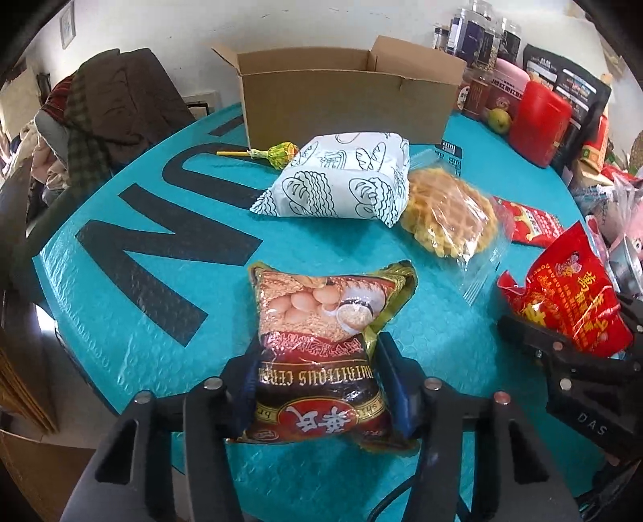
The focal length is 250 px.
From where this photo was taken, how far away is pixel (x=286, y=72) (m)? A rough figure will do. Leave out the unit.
0.15
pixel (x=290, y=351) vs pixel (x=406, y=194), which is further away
pixel (x=406, y=194)
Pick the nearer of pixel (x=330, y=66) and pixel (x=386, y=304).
pixel (x=386, y=304)
